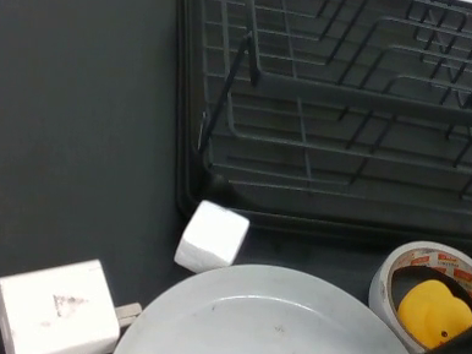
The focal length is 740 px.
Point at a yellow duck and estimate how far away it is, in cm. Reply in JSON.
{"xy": [437, 299], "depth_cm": 48.2}
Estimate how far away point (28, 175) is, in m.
0.473
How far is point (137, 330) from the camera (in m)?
0.405
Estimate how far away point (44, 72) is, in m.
0.540
